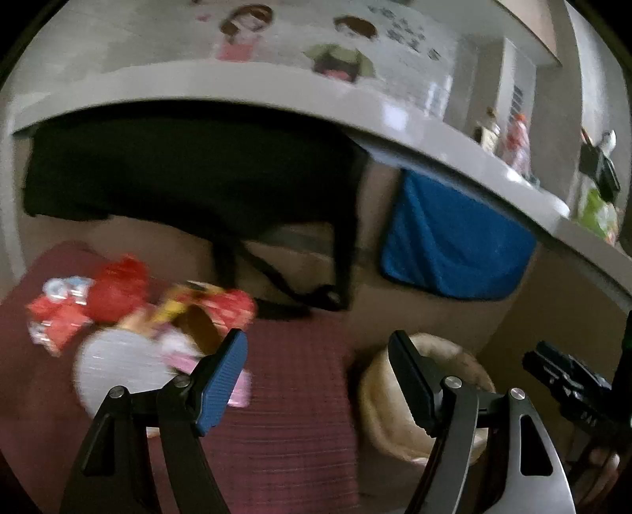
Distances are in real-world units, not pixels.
range the point at (207, 176) to the point at (416, 342) ... 40.1 cm
closest to lens, the point at (457, 261) or the point at (280, 168) ... the point at (280, 168)
the point at (269, 162) distance to camera ... 26.5 cm
front-most of the point at (416, 342), the point at (288, 456) ... the point at (288, 456)
distance from camera to the point at (207, 176) ... 25.8 cm
sensor-to-point at (419, 405) distance ... 7.1 cm
